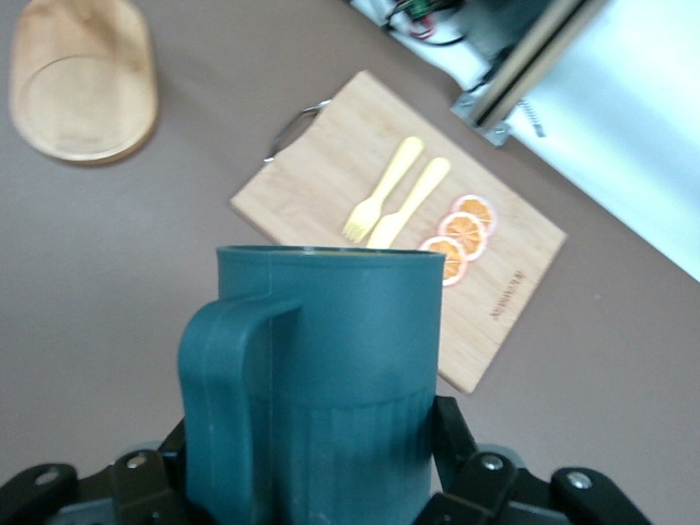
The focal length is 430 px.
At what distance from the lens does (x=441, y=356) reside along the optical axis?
1.491 feet

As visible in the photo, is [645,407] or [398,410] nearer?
[398,410]

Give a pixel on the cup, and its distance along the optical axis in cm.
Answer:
[327,327], 11.2 cm

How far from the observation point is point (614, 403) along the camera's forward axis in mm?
497

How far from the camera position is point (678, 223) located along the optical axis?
58.8cm

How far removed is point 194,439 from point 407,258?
0.233 feet

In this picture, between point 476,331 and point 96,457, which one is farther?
point 476,331

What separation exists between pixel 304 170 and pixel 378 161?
0.089 meters

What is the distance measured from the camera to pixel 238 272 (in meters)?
0.117

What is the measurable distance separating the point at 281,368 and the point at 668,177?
2.226 feet

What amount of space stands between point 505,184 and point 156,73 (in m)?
0.441

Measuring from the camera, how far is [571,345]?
1.656 ft

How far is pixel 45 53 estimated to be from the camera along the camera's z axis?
45.3cm

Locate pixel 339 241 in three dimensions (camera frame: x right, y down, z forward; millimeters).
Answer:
(-15, -28, 461)

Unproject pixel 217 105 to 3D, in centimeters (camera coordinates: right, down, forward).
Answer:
(-15.8, -18.8, 49.0)

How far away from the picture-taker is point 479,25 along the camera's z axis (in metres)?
0.582

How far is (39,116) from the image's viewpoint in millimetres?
436

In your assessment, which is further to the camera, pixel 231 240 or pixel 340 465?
pixel 231 240
